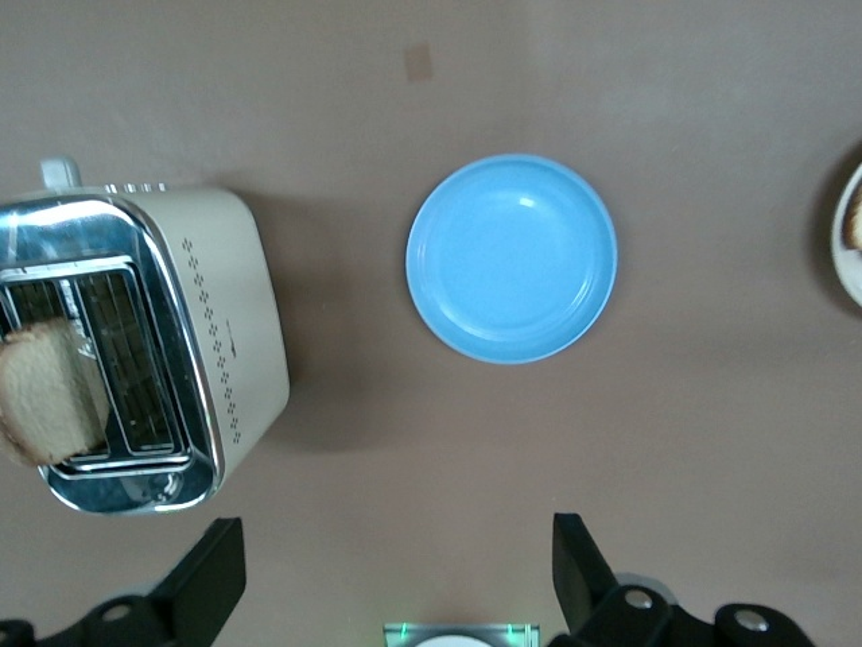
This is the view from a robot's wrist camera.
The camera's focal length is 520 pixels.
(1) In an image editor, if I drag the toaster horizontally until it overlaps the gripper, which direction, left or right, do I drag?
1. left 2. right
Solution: 2
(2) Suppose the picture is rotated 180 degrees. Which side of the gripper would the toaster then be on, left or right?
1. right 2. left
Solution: 1
